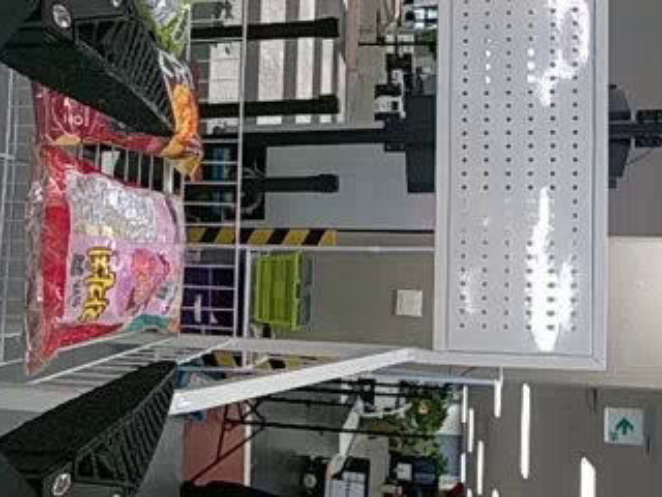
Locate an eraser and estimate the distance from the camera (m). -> I can't tell, because I don't see any eraser.
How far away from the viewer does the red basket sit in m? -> This image doesn't seem to have a red basket in it.
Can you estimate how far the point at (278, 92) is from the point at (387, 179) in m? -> It's about 1.90m.
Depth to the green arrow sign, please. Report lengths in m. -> 2.76m.
